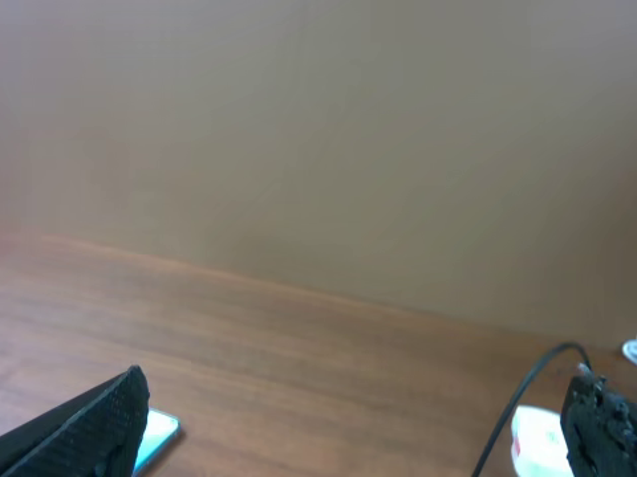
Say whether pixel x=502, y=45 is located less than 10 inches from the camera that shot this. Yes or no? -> no
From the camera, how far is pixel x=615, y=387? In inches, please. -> 20.3 inches
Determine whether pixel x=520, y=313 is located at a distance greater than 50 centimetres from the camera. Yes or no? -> yes
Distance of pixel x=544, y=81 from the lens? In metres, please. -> 0.526 metres
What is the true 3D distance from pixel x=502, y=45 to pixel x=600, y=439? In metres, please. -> 0.562 metres
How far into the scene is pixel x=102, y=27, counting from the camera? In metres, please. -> 0.657 metres
